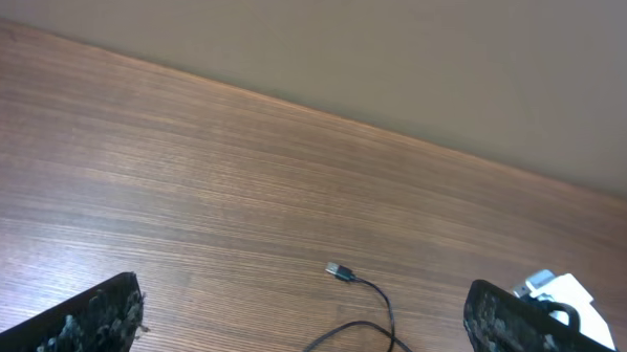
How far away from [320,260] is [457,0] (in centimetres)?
33.8

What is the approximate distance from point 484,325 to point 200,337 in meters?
0.315

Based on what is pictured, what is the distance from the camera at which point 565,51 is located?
0.418 metres

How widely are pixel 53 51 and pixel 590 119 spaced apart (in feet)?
2.541

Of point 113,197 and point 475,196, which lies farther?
point 475,196

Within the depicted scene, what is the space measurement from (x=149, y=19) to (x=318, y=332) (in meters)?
0.446

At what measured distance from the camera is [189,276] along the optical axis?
35.9 cm

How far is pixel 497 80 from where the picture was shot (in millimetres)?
464

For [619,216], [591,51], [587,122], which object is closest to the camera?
[591,51]

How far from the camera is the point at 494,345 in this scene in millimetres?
83

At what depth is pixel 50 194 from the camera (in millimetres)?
363

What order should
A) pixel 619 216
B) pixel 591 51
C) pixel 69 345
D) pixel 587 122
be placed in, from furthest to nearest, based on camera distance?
pixel 619 216 → pixel 587 122 → pixel 591 51 → pixel 69 345

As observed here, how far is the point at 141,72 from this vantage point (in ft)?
1.572

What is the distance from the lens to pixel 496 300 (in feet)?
0.271

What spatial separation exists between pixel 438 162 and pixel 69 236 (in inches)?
19.74

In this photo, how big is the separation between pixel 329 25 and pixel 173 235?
12.38 inches

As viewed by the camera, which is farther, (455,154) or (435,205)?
(455,154)

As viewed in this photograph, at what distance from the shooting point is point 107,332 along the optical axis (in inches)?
3.14

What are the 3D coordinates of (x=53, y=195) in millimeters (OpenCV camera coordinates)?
(-284, 21, 363)

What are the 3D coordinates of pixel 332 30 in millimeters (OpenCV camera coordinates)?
(24, -185, 431)

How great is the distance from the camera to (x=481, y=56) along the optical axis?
0.437 m

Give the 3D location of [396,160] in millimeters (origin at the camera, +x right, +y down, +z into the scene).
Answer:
(127, -23, 522)

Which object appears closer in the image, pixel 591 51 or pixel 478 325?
pixel 478 325
